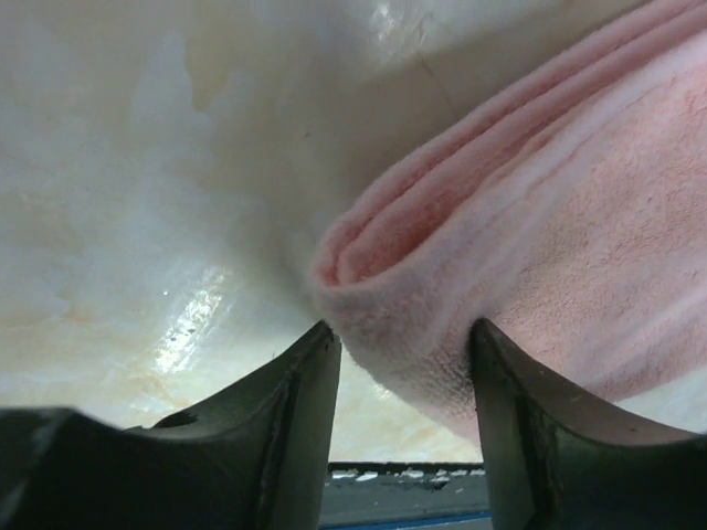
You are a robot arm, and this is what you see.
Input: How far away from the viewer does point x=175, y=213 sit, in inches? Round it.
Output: 4 in
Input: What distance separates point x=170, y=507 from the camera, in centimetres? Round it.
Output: 5 cm
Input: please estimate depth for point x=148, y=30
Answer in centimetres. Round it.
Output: 8 cm
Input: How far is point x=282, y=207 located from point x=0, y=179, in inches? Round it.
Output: 2 in
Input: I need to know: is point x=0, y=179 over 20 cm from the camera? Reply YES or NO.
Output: NO
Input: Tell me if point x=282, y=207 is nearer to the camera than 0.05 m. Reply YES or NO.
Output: NO
